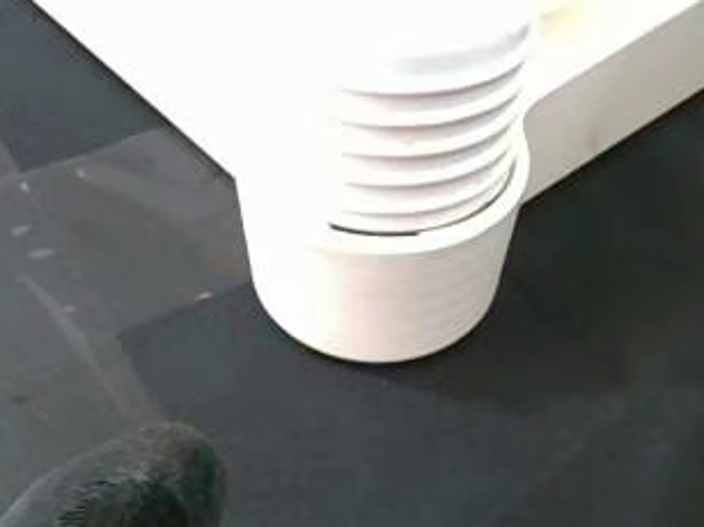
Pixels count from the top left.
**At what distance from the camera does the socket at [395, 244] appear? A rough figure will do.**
7 inches.

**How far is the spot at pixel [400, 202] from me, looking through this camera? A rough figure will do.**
6 inches.

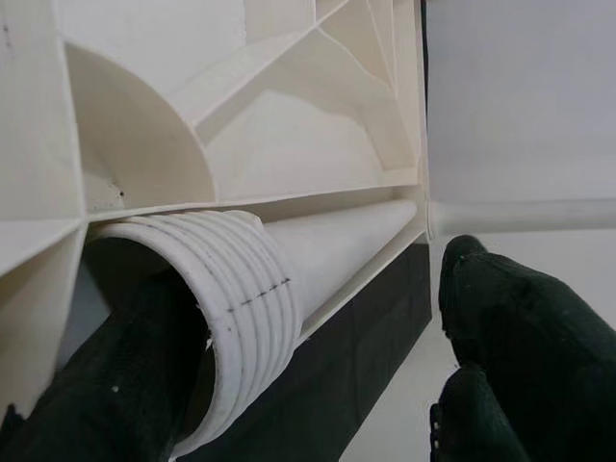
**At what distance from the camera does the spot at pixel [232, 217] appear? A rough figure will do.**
3 inches.

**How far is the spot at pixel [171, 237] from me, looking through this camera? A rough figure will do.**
3 inches.

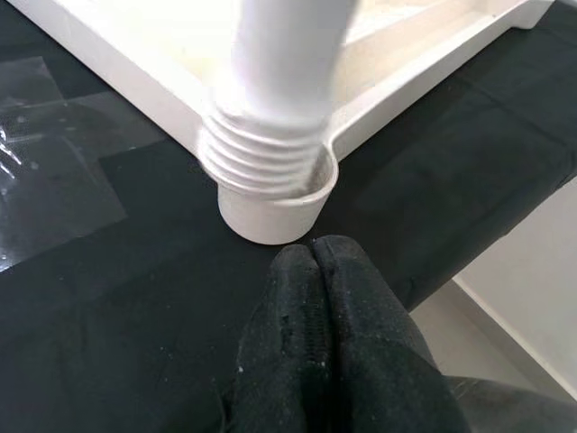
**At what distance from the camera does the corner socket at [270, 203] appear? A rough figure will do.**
6 inches.

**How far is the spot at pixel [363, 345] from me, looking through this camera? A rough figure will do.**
2 inches.

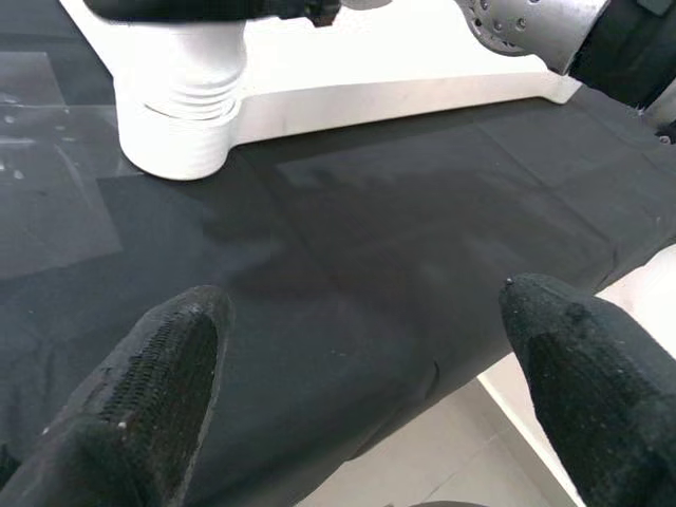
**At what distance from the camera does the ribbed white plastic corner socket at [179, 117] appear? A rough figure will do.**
8 inches.

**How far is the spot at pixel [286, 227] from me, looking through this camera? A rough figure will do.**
10 inches.

